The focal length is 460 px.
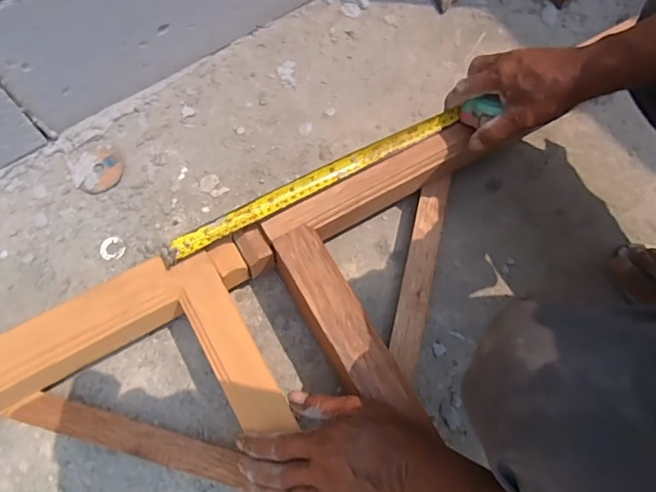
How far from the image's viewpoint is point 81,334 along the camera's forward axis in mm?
442

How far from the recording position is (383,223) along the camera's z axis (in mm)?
623

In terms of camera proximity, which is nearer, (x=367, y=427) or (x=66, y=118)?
(x=367, y=427)

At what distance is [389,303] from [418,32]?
16.89 inches

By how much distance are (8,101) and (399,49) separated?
1.764ft

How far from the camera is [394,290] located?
0.592m

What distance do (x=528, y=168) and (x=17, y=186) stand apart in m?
0.701

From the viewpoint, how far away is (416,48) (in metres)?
0.715

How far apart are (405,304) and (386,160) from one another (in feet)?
0.553

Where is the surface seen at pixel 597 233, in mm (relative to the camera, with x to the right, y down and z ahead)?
(357, -16, 642)

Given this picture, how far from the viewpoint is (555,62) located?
0.445m

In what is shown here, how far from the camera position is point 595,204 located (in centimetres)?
66.4

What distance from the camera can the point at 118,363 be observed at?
1.756 feet

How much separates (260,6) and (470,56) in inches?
12.83

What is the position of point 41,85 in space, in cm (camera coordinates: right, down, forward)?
(-34.1, -19.2, 52.5)

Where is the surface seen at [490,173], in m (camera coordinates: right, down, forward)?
(0.225, -0.101, 0.662)

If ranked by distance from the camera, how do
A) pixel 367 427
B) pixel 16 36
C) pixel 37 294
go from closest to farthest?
pixel 367 427, pixel 16 36, pixel 37 294

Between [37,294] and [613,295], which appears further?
[613,295]

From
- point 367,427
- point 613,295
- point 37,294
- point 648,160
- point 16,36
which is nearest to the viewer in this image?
point 367,427

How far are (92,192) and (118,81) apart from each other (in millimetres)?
153

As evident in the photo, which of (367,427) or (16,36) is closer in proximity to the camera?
(367,427)

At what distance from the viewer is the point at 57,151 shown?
601 millimetres

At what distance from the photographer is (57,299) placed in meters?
0.545
